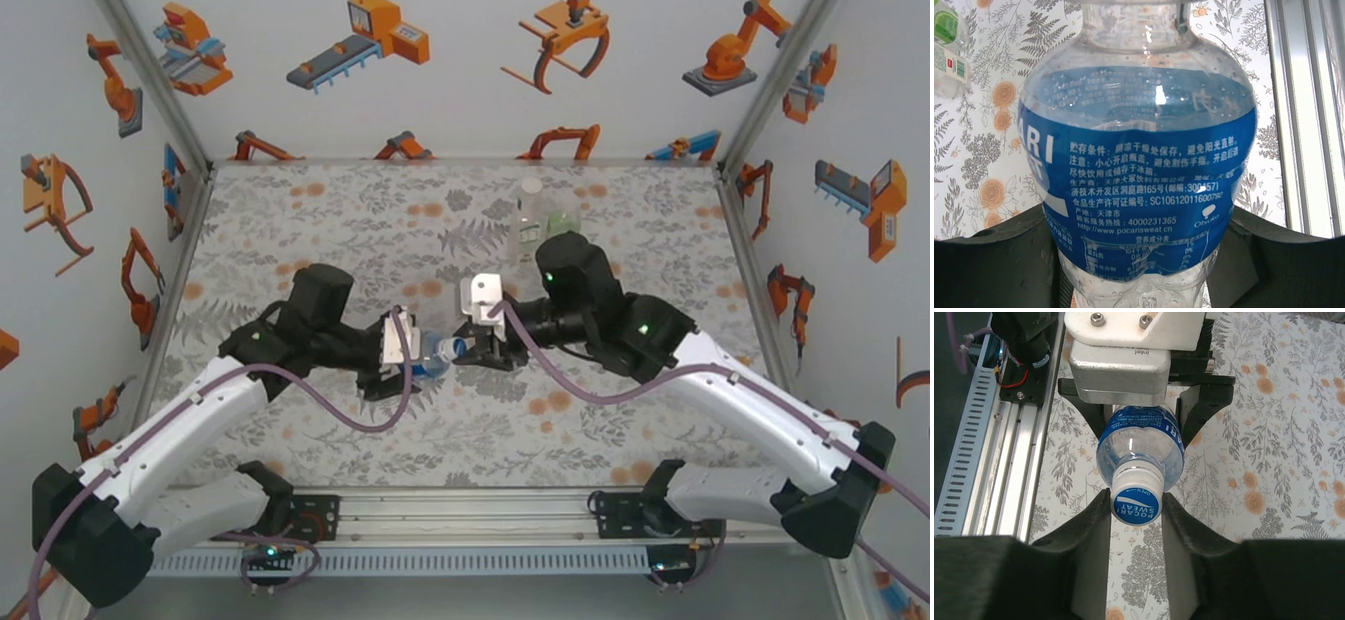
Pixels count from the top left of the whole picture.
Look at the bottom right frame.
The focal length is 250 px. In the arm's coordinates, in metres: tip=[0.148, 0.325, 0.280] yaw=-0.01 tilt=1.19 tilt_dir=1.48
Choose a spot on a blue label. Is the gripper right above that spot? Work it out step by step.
Blue label: at (1141, 417)
Spot straight below the gripper: (1137, 497)
Gap right in the image ≈ 0.003 m
Gap up in the image ≈ 0.058 m
Image right, in the arm's axes = (cos(yaw), sin(yaw)) = (cos(-0.01), sin(-0.01)) = (1.000, -0.010)
Image up, in the arm's axes = (-sin(yaw), cos(yaw)) = (0.010, 1.000)
Move = gap right · image right + gap up · image up = 0.003 · (1.000, -0.010) + 0.058 · (0.010, 1.000) = (0.004, 0.058) m
Goal = tip + move = (0.148, 0.325) + (0.004, 0.058) = (0.152, 0.383) m
Distance to move = √(0.004² + 0.058²) = 0.058 m
Lined up (within 0.02 m)? 0.058 ≥ 0.02, so no
